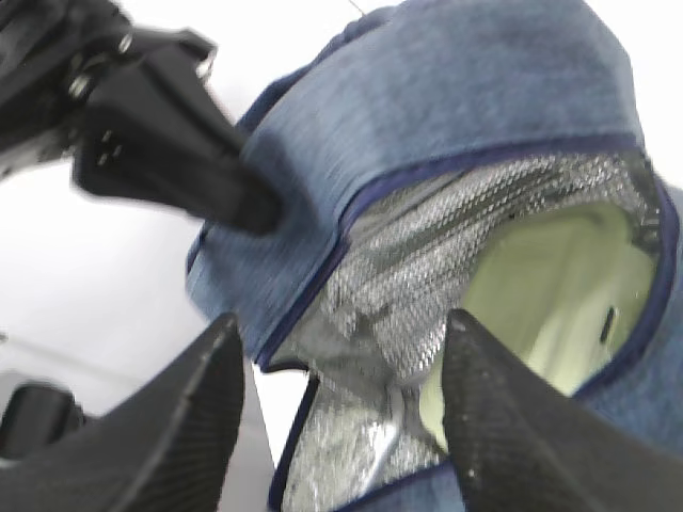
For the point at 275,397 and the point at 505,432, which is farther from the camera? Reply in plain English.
The point at 275,397, I'd say.

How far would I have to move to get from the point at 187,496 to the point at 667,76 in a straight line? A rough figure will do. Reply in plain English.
About 12 inches, straight-line.

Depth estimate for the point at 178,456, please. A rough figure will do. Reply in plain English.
Its depth is about 3 inches.

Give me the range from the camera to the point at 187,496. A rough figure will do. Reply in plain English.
3 inches or so.

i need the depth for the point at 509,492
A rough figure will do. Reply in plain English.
Its depth is about 3 inches.

